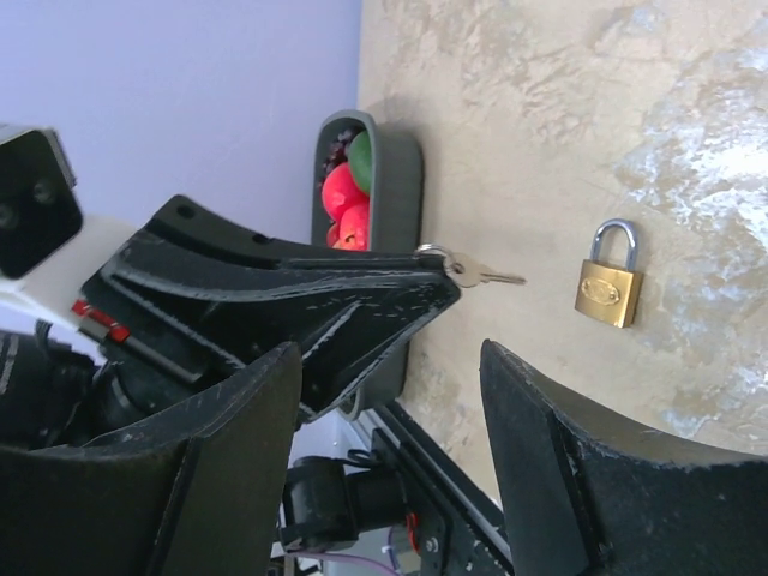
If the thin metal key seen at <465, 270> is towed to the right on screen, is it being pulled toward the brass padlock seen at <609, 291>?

yes

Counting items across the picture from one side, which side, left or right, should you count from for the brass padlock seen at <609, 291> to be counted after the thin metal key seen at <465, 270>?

left

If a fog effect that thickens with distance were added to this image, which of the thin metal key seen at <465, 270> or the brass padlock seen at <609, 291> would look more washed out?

the brass padlock

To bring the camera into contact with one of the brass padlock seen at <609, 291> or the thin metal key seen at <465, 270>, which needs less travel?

the thin metal key

